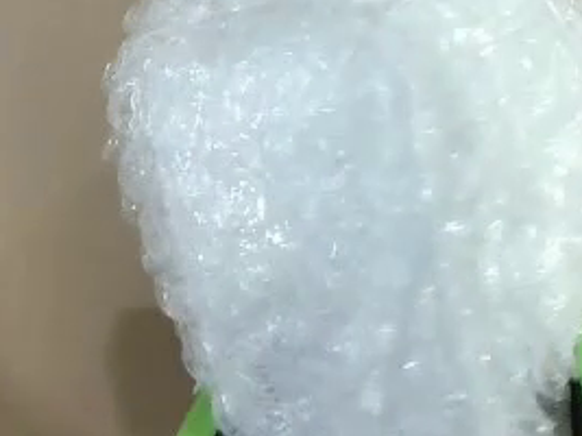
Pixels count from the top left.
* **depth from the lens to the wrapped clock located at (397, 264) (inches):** 4
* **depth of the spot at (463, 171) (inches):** 4
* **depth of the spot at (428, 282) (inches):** 4
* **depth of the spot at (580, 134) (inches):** 4
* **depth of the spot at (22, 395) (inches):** 8
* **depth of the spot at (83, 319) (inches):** 8
